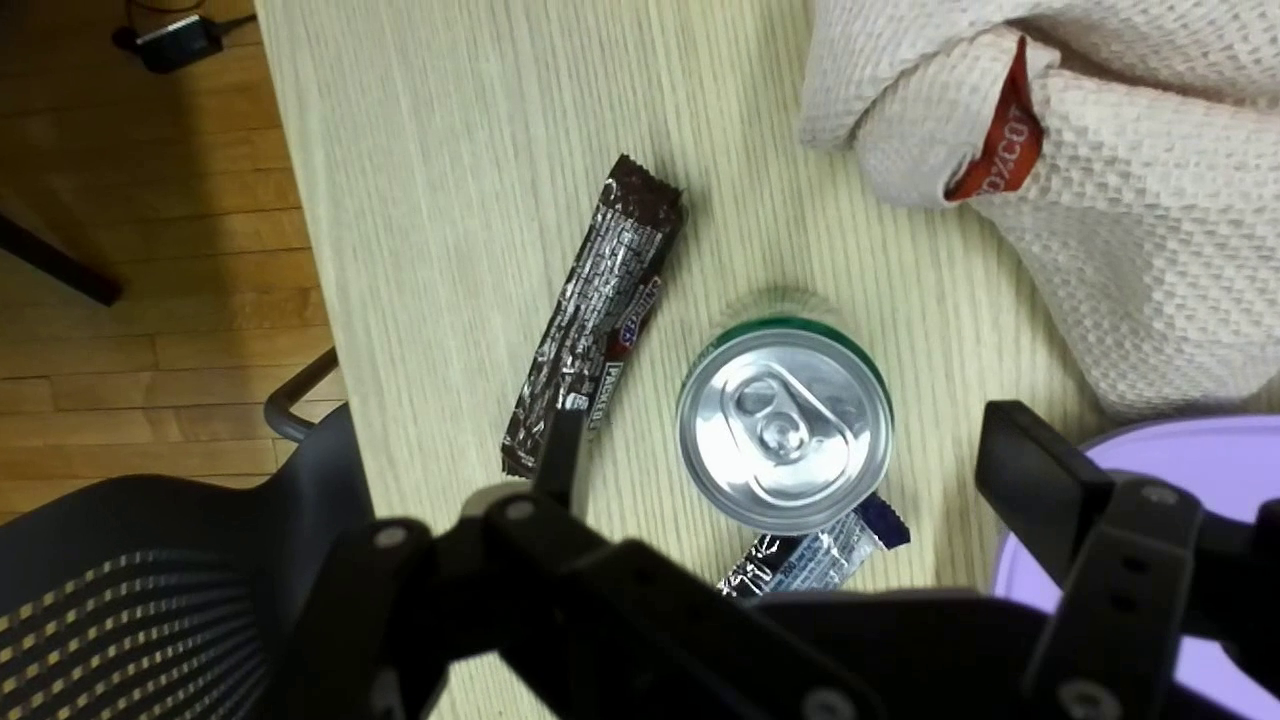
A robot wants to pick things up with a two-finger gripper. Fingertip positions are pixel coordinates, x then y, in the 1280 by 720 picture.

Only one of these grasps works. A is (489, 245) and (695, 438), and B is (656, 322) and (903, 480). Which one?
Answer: B

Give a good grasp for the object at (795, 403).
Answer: [[650, 410], [914, 386]]

